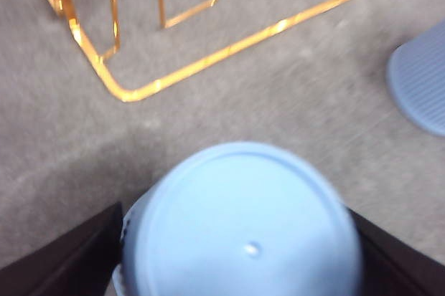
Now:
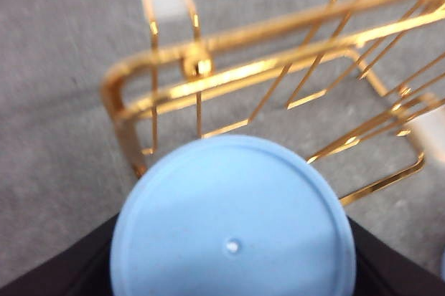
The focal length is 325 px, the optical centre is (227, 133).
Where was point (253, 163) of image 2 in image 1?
moved
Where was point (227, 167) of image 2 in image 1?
moved
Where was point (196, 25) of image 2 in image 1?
out of view
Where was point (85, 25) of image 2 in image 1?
out of view
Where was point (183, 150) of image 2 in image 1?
moved
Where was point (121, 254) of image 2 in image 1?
on the gripper
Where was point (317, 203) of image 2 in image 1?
moved
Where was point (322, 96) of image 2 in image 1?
out of view
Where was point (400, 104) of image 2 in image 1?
out of view
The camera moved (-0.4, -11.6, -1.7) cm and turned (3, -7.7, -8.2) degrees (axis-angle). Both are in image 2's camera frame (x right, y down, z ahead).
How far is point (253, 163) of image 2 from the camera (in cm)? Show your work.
In image 1: it moved, so can't triangulate
Depth by eye ≈ 8.4 cm
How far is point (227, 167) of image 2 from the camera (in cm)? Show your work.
In image 1: it moved, so can't triangulate
Depth by eye ≈ 8.3 cm
